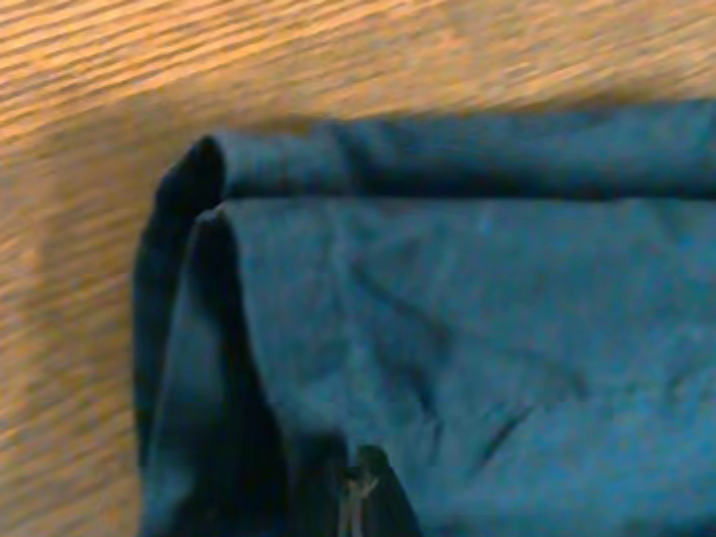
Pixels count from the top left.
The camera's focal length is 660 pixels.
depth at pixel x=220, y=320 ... 0.12 metres
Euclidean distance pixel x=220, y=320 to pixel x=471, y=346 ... 0.05 metres
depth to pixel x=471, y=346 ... 0.13 metres
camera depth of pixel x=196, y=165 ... 0.12 metres
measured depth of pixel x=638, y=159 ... 0.14 metres
